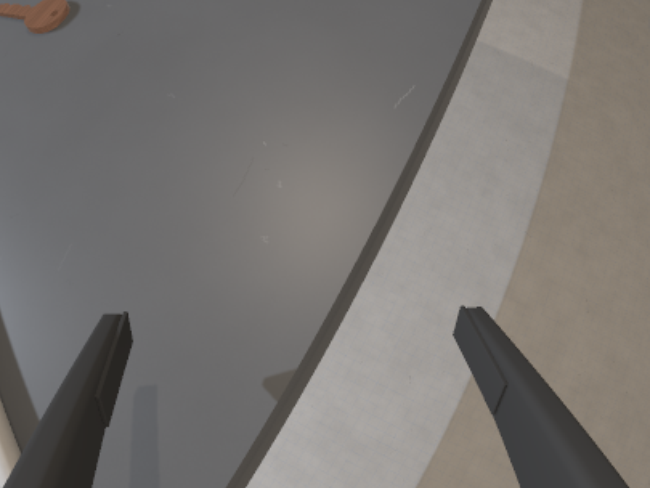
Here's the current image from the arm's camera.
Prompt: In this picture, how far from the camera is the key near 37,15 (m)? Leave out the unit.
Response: 0.183

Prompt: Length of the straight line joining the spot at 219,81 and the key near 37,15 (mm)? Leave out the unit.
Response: 104

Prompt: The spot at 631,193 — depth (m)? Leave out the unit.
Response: 1.217

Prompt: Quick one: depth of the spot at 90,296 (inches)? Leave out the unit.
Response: 5.4

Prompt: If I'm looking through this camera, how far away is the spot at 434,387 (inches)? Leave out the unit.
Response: 40.8

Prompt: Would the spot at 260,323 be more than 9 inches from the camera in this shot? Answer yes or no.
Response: No.

